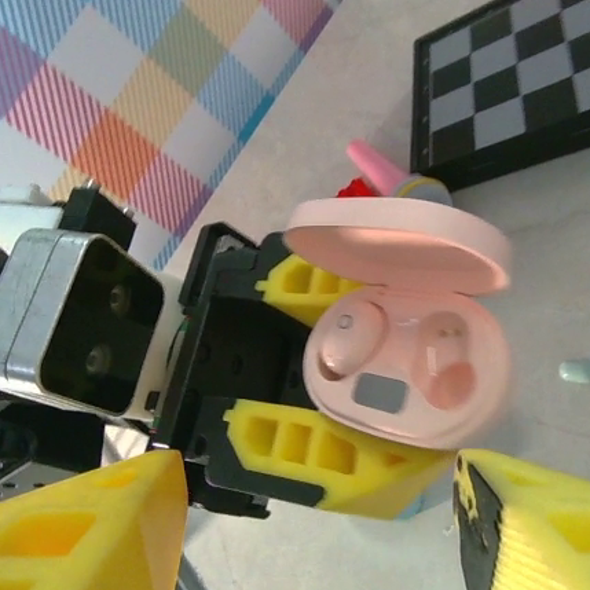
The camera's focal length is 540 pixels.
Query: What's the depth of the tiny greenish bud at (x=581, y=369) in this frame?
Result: Approximately 33.7 centimeters.
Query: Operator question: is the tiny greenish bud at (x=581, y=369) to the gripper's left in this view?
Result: Nope.
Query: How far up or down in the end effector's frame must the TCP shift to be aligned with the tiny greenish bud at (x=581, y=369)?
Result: Down by 13.0 centimeters.
